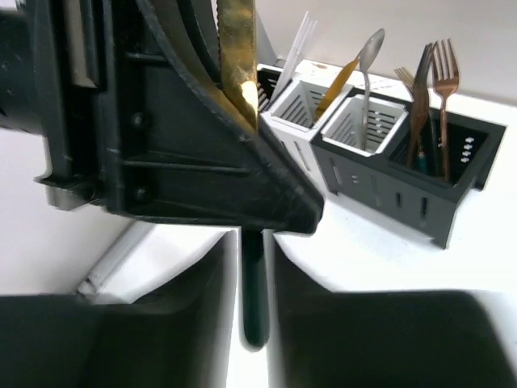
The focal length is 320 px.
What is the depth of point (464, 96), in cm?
51.5
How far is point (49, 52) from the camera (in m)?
0.11
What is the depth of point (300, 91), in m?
0.49
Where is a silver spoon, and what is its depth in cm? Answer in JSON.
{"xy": [368, 52], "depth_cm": 38.1}
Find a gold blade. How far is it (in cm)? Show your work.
Location: (338, 82)
Edge pixels: (314, 121), (353, 60)
Size in pixels = √((353 − 314)² + (121 − 60)²) = 72 px
True size ≈ 10.3 cm
Distance from the camera = focal length × true size ÷ size in pixels = 320 × 10.3 ÷ 72 = 45.8 cm
